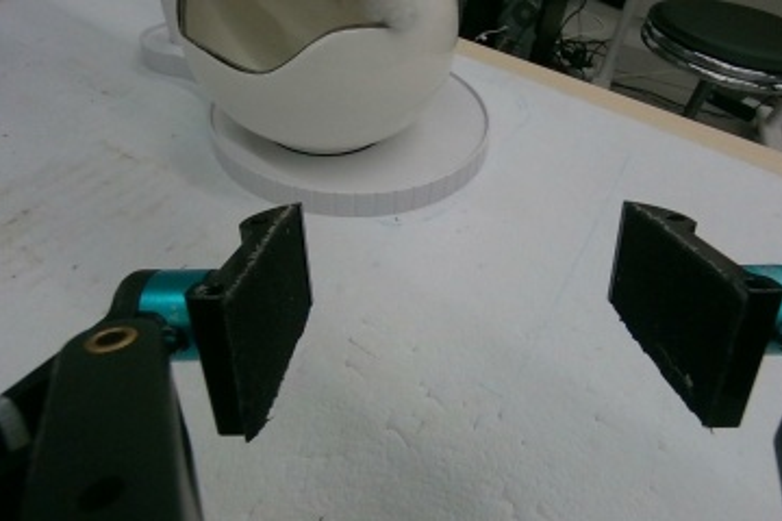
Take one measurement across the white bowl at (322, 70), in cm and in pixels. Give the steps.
Actual size ≈ 11.5 cm
Opposite edges: (196, 77), (446, 77)
Size in pixels = 446 - 196 = 250 px
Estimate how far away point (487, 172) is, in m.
0.277
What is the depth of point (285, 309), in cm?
9.8
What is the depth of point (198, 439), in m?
0.159
